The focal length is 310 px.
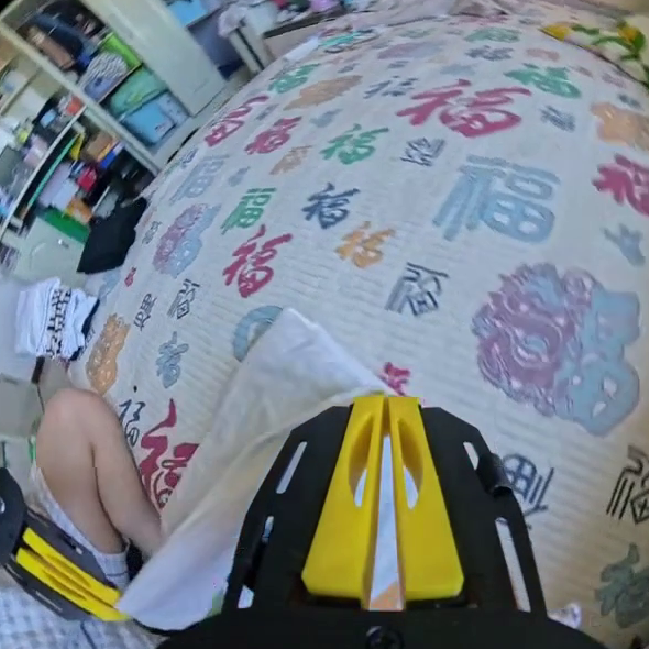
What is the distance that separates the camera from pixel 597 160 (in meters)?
0.32

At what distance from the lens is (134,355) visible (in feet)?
1.88

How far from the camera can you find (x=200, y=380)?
17.67 inches

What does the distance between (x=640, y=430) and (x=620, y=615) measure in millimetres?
201

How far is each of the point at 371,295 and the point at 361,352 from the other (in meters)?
0.07

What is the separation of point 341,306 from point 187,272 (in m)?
0.35

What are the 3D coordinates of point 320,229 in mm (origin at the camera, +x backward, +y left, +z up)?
(-449, 8, 138)

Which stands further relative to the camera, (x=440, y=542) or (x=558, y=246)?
(x=558, y=246)

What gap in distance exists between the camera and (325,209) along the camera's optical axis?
18.18 inches

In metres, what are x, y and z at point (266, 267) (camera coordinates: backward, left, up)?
(-0.467, 0.086, 0.085)

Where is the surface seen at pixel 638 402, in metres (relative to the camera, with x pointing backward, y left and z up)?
(-0.196, -0.310, -0.057)

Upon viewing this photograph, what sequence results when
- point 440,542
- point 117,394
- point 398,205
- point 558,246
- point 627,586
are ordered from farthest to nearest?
point 117,394 > point 398,205 > point 558,246 > point 627,586 > point 440,542

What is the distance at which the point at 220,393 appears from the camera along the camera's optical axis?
16.53 inches

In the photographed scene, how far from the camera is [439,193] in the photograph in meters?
0.39

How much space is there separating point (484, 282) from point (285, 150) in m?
0.49

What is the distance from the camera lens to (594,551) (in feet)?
0.52

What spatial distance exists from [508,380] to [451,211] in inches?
8.97

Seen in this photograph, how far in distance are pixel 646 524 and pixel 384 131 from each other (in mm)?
666

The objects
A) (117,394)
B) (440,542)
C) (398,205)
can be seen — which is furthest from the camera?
(117,394)

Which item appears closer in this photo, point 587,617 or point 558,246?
point 587,617

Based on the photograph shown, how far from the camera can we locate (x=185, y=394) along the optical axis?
1.495 feet

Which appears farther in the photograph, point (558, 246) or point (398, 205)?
point (398, 205)

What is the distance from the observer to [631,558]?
134mm
